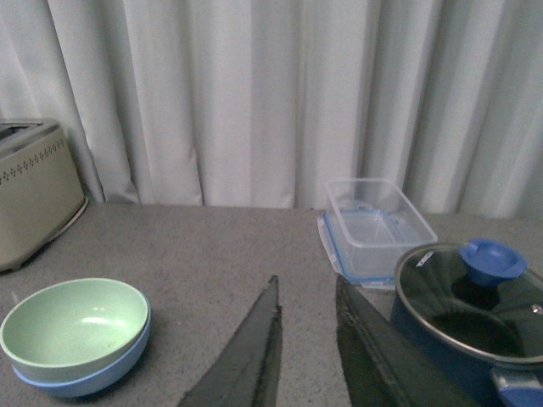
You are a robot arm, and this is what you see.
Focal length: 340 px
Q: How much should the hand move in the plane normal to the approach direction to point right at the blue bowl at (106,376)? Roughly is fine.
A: You'd go 17 cm to the left and 23 cm down.
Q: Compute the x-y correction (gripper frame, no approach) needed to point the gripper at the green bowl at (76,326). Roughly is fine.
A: The alignment correction needed for the green bowl at (76,326) in the gripper's frame is 24 cm to the left and 25 cm down.
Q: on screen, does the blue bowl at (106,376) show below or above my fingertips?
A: The blue bowl at (106,376) appears below the fingertips in the 2D image.
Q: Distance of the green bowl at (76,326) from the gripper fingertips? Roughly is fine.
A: I estimate 40 cm.
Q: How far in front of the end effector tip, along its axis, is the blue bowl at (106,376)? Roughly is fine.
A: Around 12 cm to go.
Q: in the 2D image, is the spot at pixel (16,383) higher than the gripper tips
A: No.
